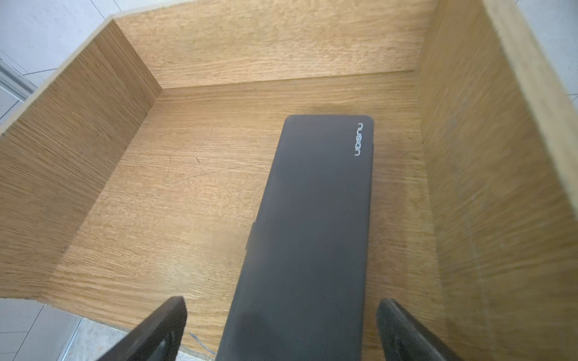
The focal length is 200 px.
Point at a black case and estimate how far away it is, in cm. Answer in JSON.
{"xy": [296, 313], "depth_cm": 10.4}
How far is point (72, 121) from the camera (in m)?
0.19
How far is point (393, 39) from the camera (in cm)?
17.5
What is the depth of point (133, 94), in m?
0.24
